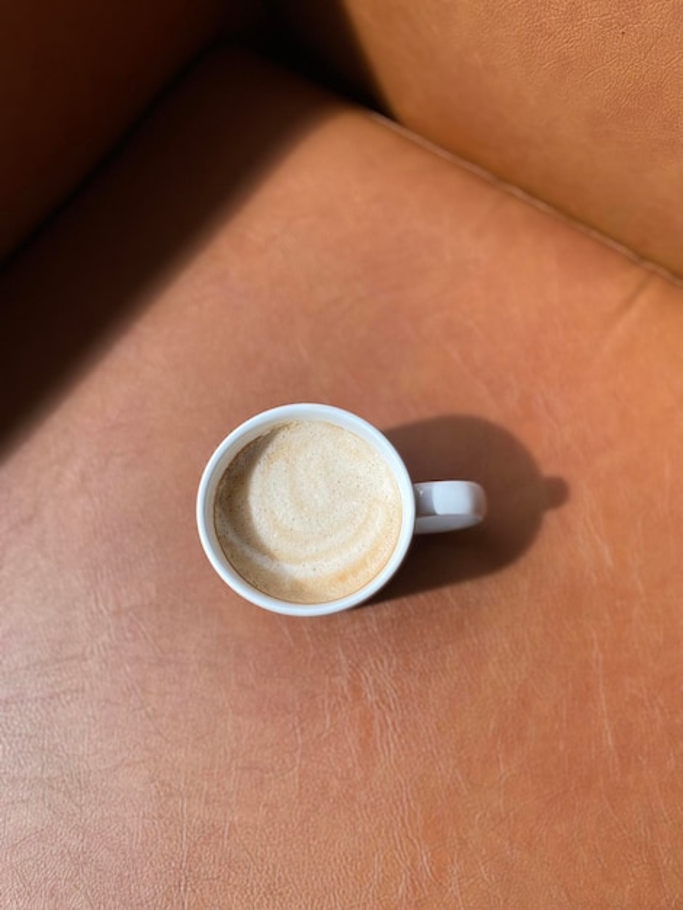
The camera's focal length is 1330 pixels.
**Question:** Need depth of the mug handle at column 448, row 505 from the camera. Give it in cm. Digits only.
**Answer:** 52.2

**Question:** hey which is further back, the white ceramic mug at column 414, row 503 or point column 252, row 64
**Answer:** point column 252, row 64

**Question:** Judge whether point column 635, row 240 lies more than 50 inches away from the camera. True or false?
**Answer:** False

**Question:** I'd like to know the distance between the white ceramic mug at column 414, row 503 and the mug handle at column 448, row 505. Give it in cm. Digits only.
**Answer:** 1.3

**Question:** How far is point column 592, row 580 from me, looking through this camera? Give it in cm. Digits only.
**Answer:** 56.2

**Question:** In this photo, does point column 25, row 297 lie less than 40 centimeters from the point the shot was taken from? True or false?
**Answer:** False

